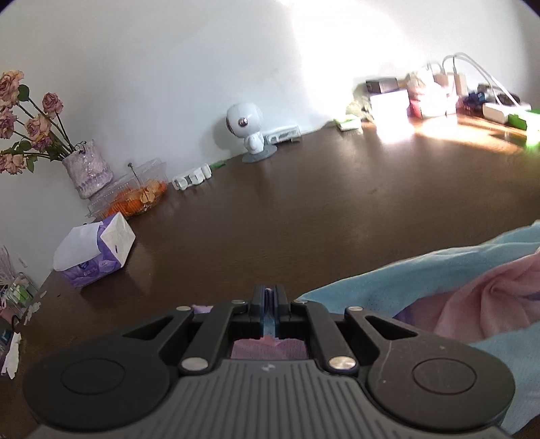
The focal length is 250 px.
| larger camera distance the surface at x=402, y=184 or the surface at x=429, y=215 | surface at x=402, y=184 |
| measured distance the surface at x=98, y=312 to the surface at x=402, y=184 (m) | 0.443 |
| the surface at x=193, y=195 vs the surface at x=430, y=162 nearer camera | surface at x=430, y=162 |
